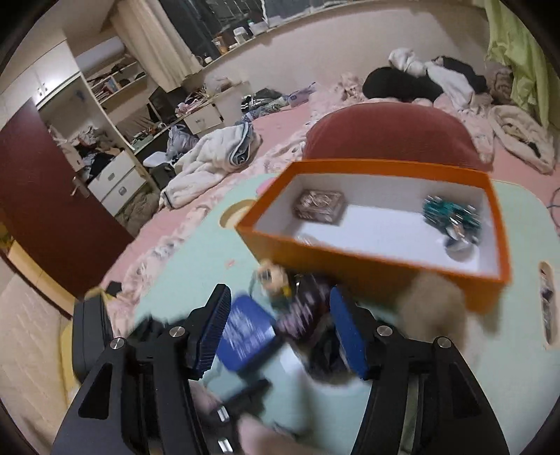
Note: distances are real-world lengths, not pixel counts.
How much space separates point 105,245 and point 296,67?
6.245 ft

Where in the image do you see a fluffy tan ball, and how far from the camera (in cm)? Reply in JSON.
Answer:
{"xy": [434, 301], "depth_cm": 8.6}

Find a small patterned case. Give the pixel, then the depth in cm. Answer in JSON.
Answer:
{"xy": [319, 206], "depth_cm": 25.9}

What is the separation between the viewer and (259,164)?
2.153 ft

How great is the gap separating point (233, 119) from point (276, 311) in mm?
1496

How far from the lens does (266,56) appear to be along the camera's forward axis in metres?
1.117

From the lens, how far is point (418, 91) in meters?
0.618

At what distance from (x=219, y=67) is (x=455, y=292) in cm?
193.2

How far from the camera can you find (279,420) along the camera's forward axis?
4.89 inches

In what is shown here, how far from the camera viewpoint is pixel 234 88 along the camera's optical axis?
1.295 metres

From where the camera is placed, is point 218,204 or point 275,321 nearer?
point 275,321

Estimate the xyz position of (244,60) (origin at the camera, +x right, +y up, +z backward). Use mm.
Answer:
(-252, 1293, -1194)

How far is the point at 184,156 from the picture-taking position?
1.028m

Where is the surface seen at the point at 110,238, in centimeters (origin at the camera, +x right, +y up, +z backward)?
(-131.2, -2.6, -131.5)

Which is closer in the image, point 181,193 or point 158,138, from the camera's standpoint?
point 181,193

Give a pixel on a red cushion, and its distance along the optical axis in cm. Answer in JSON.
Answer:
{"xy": [389, 132], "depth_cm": 27.8}

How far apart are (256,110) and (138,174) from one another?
1.186 metres

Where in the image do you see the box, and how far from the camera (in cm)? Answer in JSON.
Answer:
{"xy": [378, 258], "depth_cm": 12.3}

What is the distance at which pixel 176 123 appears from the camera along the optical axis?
1.498 meters

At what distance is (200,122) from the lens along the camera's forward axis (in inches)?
53.52

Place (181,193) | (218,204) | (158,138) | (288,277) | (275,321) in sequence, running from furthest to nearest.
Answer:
(158,138)
(181,193)
(218,204)
(288,277)
(275,321)
